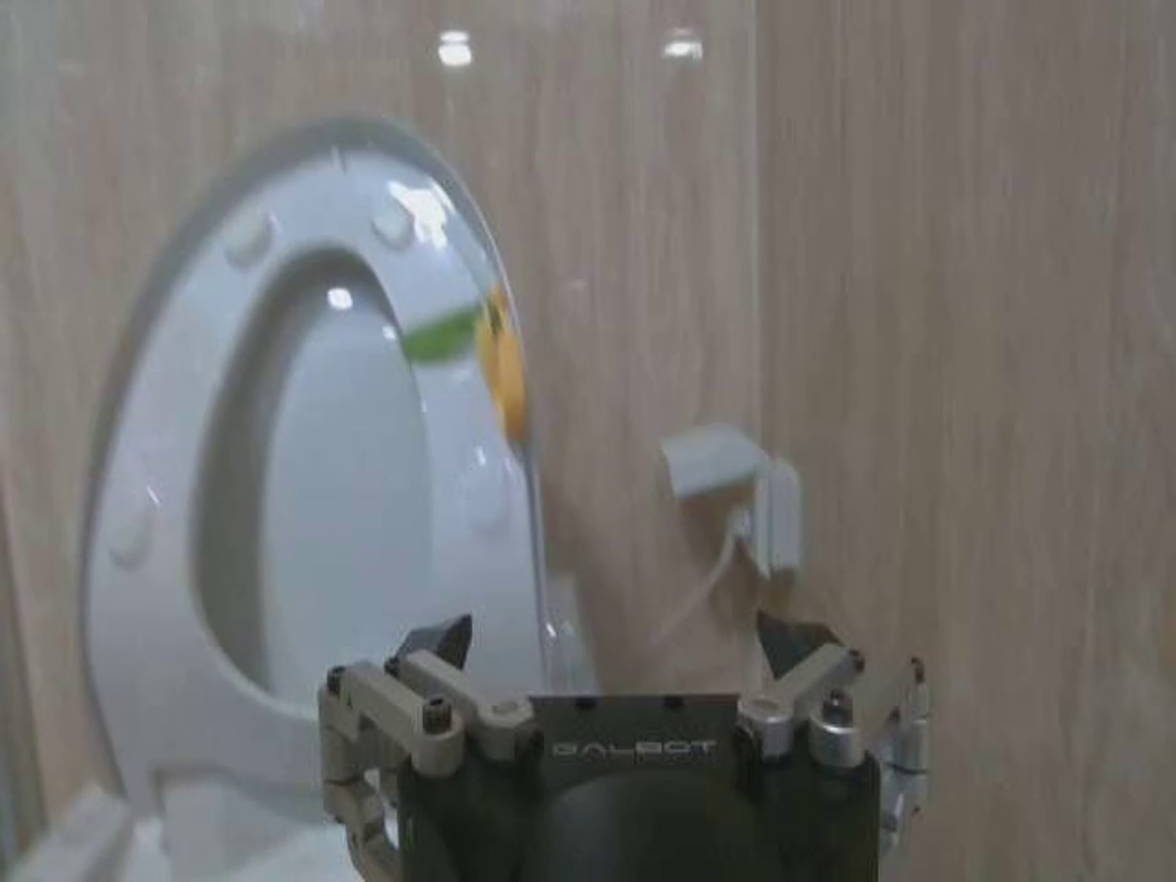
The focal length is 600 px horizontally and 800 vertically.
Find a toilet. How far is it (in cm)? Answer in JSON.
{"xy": [316, 487], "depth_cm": 53.5}
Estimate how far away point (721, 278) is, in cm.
78.9
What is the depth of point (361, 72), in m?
0.751
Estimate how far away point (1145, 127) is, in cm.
26.1
